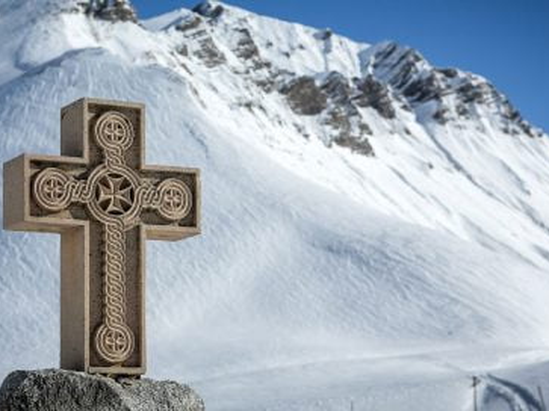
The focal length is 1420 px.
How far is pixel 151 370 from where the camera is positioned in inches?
1704

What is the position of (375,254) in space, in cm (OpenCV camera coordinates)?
(394, 191, 5508)

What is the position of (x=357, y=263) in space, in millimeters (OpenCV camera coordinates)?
(3171, 2220, 54038)

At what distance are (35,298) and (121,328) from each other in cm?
3826

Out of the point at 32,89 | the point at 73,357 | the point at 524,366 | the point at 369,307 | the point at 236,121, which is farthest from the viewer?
the point at 236,121

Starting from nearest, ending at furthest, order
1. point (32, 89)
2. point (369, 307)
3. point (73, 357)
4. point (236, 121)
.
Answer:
1. point (73, 357)
2. point (369, 307)
3. point (32, 89)
4. point (236, 121)

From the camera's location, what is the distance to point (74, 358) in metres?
9.47

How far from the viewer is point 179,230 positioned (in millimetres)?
10052

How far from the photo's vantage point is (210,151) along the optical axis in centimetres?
5996

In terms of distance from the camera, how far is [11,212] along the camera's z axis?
377 inches

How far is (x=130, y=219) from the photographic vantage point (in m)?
9.78

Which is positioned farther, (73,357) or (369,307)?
(369,307)

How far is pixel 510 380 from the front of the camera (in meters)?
39.8

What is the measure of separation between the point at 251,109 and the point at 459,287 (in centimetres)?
2759

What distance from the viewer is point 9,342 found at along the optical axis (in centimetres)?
4491

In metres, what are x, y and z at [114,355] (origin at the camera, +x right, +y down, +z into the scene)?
(-1.07, 1.00, 9.41)

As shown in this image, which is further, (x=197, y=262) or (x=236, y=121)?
(x=236, y=121)

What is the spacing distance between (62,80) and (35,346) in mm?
21340

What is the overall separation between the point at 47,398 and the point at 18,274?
4012 cm

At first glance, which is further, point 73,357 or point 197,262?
point 197,262

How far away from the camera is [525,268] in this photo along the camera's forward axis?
62.5 m

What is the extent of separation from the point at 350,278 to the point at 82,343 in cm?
4377

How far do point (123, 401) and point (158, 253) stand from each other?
42.8 metres
